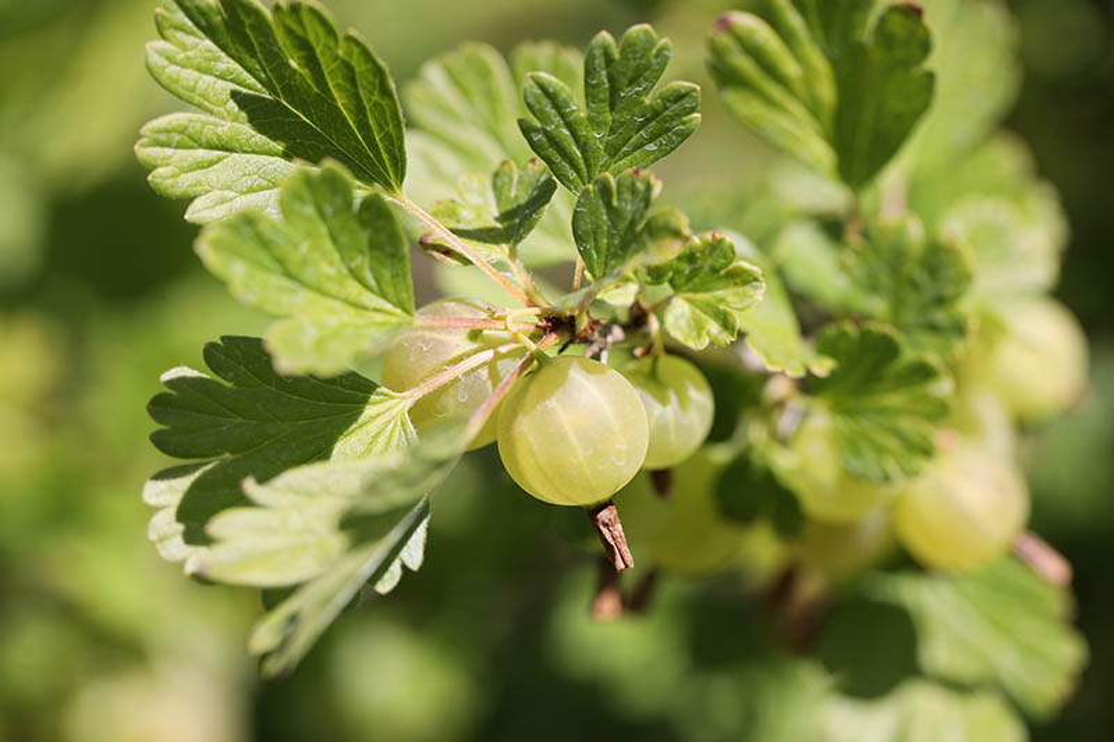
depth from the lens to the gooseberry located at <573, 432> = 14cm
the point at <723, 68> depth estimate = 19cm
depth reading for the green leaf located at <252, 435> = 15cm
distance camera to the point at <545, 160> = 14cm
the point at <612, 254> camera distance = 14cm
